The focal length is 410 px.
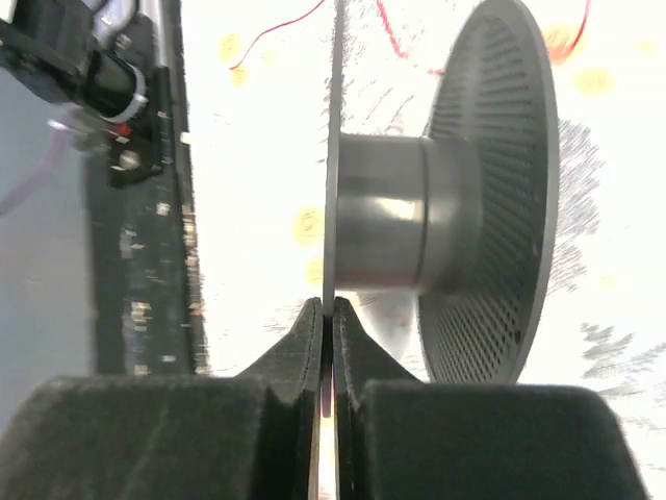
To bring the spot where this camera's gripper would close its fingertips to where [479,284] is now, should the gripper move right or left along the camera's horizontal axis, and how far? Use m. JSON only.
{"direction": "right", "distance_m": 0.058}

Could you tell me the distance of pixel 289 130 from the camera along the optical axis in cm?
37.4

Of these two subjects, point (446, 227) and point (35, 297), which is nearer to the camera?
point (446, 227)

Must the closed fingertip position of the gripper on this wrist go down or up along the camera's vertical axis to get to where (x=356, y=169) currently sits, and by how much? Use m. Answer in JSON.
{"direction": "up", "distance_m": 0.055}

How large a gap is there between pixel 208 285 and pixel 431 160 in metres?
0.267

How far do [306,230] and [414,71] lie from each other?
161mm

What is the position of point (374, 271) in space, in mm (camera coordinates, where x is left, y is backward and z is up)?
(-18, -182, -7)

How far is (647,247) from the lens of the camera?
26.5 cm

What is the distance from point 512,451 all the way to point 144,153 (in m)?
0.467

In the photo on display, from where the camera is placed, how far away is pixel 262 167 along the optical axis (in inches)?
14.87

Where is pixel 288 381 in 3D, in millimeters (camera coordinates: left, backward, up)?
(8, -76, -24)

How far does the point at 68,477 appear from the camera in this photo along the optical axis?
0.029 metres

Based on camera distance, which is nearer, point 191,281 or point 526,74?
point 526,74

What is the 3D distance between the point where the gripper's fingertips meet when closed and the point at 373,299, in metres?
0.177

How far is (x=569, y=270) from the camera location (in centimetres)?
27.8

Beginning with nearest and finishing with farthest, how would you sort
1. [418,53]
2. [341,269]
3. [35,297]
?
[341,269] < [418,53] < [35,297]

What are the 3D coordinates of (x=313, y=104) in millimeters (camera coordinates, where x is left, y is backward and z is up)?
(18, -369, 136)

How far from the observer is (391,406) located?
1.27 inches

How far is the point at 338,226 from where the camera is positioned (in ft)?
0.560

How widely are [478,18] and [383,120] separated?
0.559 feet

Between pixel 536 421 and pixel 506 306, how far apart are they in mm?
115

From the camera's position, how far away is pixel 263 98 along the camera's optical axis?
15.36 inches

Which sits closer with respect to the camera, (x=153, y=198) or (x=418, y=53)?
(x=418, y=53)

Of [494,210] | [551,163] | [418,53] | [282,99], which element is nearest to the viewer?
[551,163]

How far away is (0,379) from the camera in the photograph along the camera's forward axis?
45.1 cm

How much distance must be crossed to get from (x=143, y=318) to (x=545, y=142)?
0.390 meters

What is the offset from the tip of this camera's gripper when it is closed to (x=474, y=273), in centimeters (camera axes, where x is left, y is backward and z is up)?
(-5.8, -1.5, 1.2)
